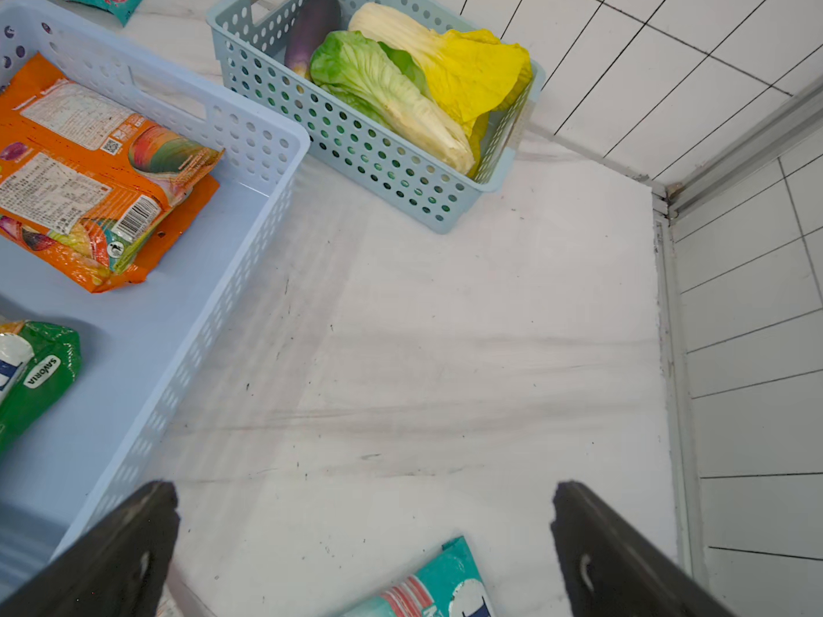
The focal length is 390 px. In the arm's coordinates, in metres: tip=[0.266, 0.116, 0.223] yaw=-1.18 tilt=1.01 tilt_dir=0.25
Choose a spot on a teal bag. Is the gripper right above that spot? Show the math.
Teal bag: at (426, 595)
Spot straight below the gripper: (296, 516)
Gap right in the picture ≈ 0.087 m
Gap up in the picture ≈ -0.040 m
Picture right, in the arm's axes = (cos(yaw), sin(yaw)) = (cos(-1.18), sin(-1.18)) = (0.381, -0.925)
Picture up, in the arm's axes = (-sin(yaw), cos(yaw)) = (0.925, 0.381)
Move = gap right × picture right + gap up × picture up = 0.087 × (0.381, -0.925) + (-0.040) × (0.925, 0.381) = (-0.004, -0.096) m
Goal = tip + move = (0.266, 0.116) + (-0.004, -0.096) = (0.262, 0.020) m
Length of the move = √((-0.004)² + (-0.096)²) = 0.096 m
Lined up (within 0.02 m)? 0.096 ≥ 0.02, so no
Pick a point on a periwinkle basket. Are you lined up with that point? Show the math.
Periwinkle basket: at (209, 318)
Spot straight below the gripper: (296, 516)
Gap right in the picture ≈ -0.070 m
Gap up in the picture ≈ 0.098 m
Picture right, in the arm's axes = (cos(yaw), sin(yaw)) = (cos(-1.18), sin(-1.18)) = (0.381, -0.925)
Picture up, in the arm's axes = (-sin(yaw), cos(yaw)) = (0.925, 0.381)
Move = gap right × picture right + gap up × picture up = -0.070 × (0.381, -0.925) + 0.098 × (0.925, 0.381) = (0.064, 0.102) m
Goal = tip + move = (0.266, 0.116) + (0.064, 0.102) = (0.330, 0.218) m
Length of the move = √(0.064² + 0.102²) = 0.120 m
Lined up (within 0.02 m)? 0.120 ≥ 0.02, so no
